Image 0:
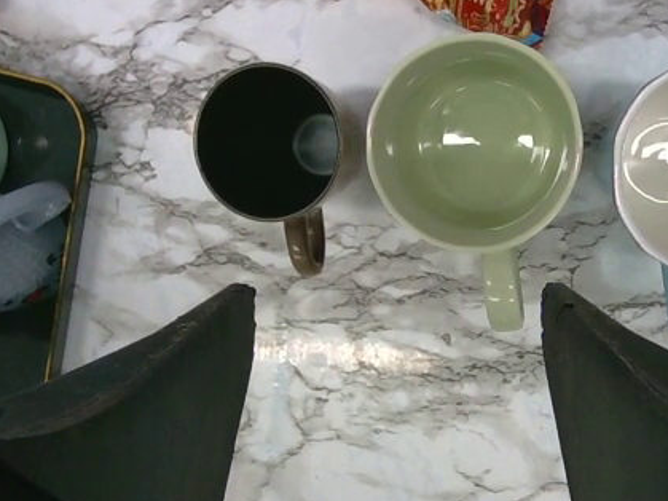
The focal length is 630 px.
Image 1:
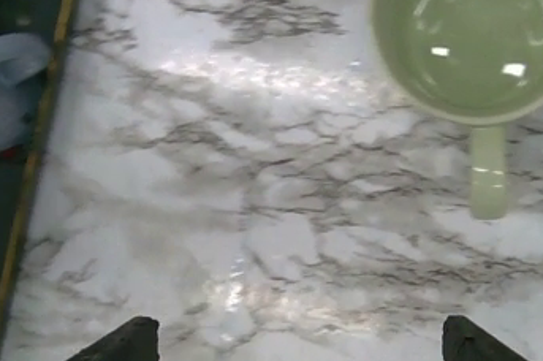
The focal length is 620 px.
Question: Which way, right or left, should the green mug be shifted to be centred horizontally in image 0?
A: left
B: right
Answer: A

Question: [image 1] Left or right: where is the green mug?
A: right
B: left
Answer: A

